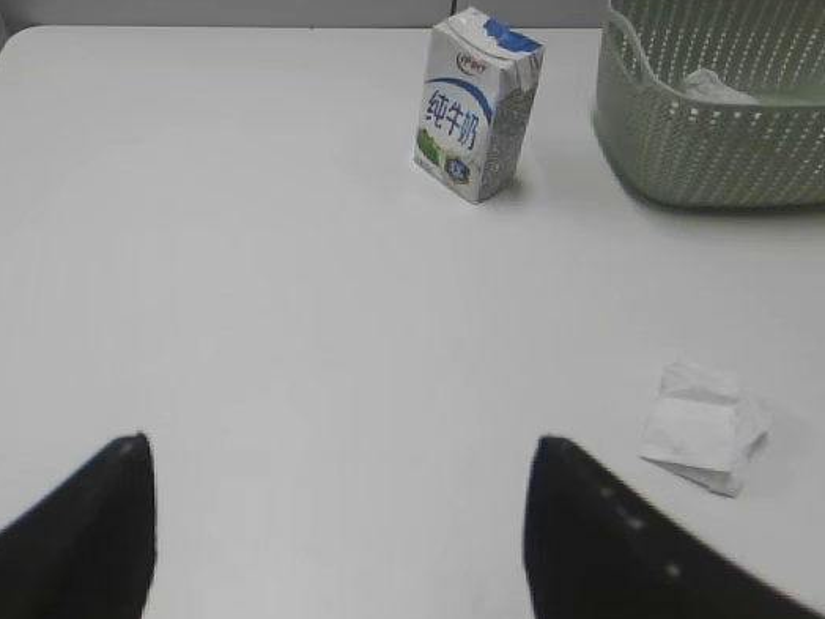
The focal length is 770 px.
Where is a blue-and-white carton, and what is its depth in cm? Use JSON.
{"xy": [484, 66], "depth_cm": 46.2}
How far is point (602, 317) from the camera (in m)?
0.456
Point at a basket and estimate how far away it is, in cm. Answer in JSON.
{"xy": [679, 150], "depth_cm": 47.4}
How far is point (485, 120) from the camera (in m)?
0.477
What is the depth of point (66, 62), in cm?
64.3
